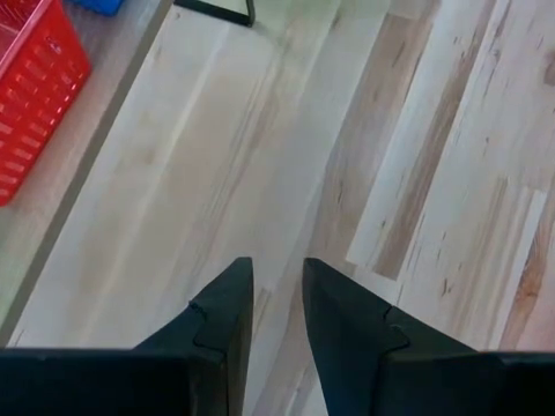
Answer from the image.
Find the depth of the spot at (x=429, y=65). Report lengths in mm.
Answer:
Roughly 346mm
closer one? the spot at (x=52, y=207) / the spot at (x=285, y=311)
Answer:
The spot at (x=52, y=207)
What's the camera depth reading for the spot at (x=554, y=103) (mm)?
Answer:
Roughly 336mm
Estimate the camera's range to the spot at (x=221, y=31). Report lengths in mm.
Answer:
Roughly 358mm
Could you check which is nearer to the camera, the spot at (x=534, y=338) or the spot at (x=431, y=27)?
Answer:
The spot at (x=534, y=338)
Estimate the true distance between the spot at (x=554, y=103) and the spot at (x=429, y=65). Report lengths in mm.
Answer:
Roughly 108mm
